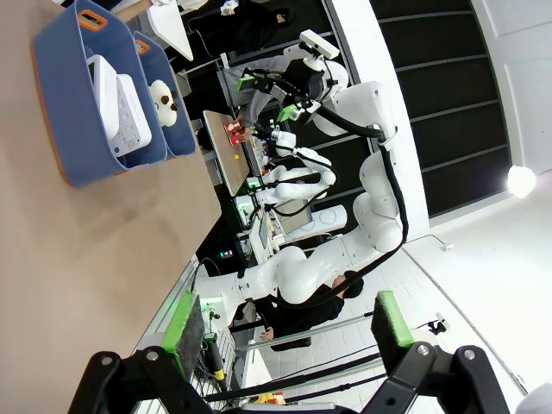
Where along the depth axis is the surface at (511, 261), counting from the camera in feet? -> 9.3 ft
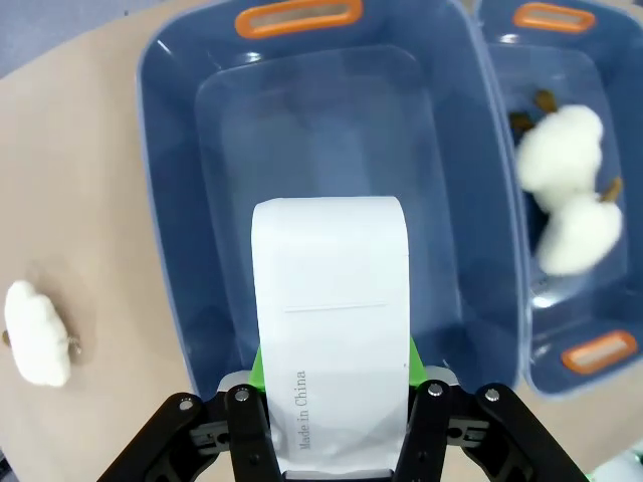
Where along the depth axis is the clock at pixel (332, 332), counting from the camera in feet? -> 0.3 ft
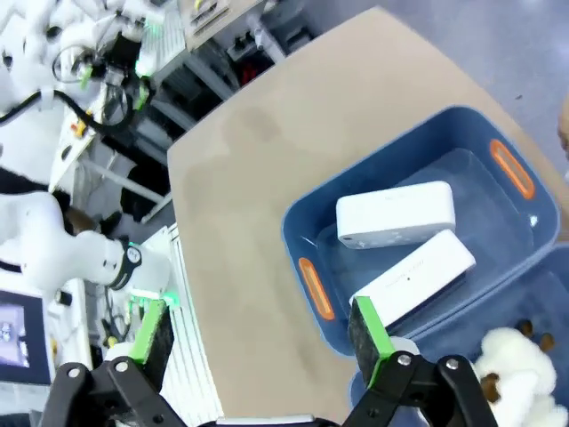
Where along the depth axis is the surface at (209, 244), counting from the camera in feet? -> 1.9 ft
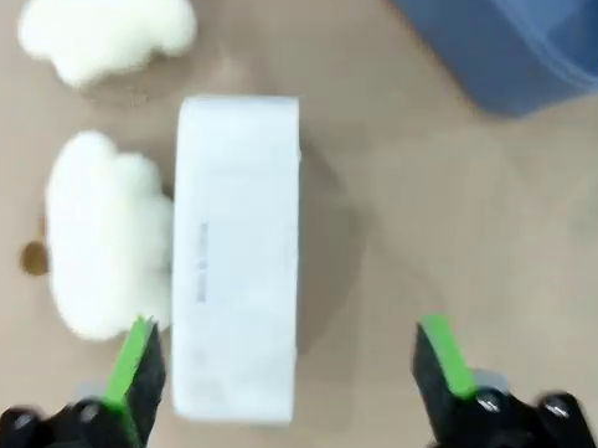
Where along the depth axis is the surface at (465, 66), counting from the camera in feet? -> 0.7 ft
